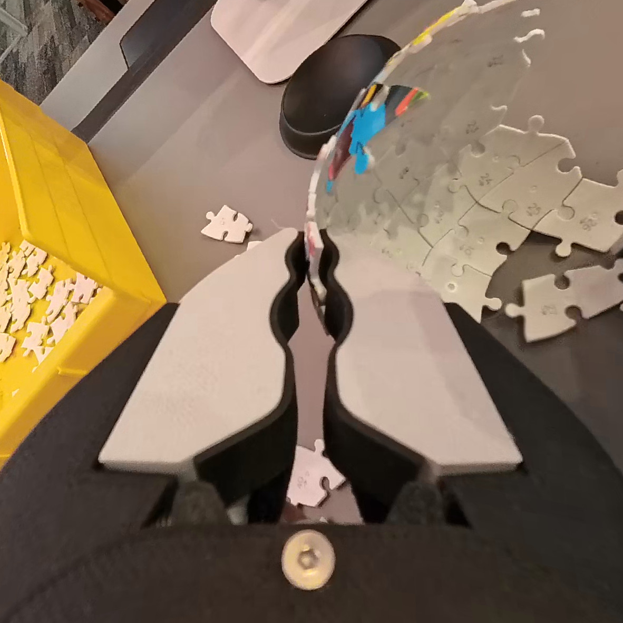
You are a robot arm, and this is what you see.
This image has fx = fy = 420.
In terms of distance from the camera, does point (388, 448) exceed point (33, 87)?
no

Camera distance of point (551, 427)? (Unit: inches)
2.8

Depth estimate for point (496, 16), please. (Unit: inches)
4.5

